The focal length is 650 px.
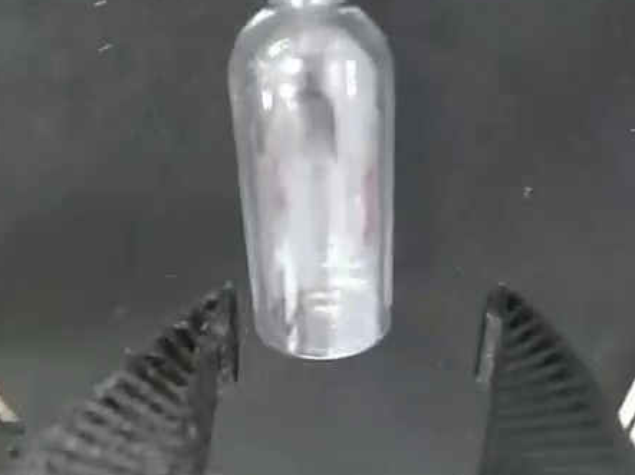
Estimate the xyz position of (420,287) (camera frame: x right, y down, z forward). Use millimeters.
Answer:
(35, 17, 225)

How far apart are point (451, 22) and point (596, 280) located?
103 millimetres

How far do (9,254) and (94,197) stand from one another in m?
0.04

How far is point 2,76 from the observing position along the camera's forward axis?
0.19 meters

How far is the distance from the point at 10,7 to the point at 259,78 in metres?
0.08

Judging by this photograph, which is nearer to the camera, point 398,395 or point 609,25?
point 609,25

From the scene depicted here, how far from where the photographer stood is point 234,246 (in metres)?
0.22

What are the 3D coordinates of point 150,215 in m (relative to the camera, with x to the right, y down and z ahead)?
(-0.054, -0.007, 0.209)

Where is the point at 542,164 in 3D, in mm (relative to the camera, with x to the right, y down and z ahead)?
(71, -23, 206)

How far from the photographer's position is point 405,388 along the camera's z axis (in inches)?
9.64

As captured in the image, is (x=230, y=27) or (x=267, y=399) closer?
(x=230, y=27)

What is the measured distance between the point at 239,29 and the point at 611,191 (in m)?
0.13

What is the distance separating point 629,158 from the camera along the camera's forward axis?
20.6 centimetres

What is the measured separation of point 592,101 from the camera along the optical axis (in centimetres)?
19.7

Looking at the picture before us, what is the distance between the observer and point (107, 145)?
0.20 meters

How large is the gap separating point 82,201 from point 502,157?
133mm

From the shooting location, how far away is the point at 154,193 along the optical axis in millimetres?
206

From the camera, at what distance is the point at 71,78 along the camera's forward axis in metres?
0.19

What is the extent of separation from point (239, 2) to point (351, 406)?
0.15 metres

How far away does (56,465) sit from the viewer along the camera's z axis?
0.09 meters
